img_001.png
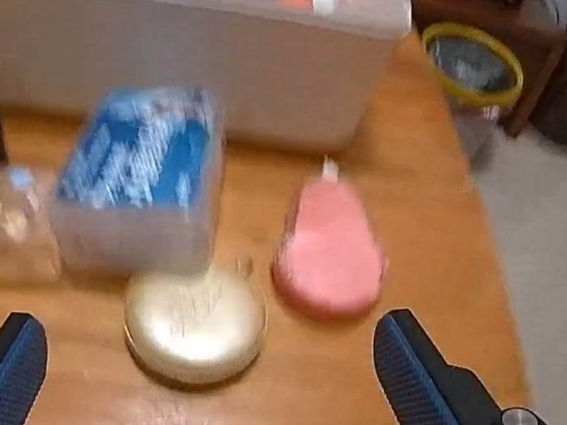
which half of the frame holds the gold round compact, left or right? Left
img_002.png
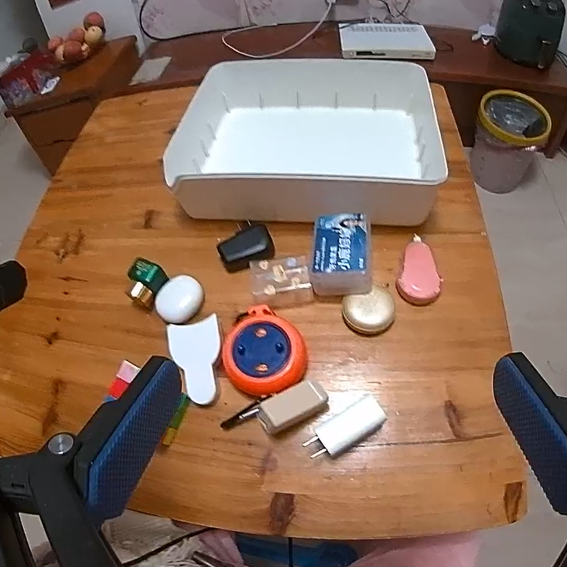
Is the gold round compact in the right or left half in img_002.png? Right
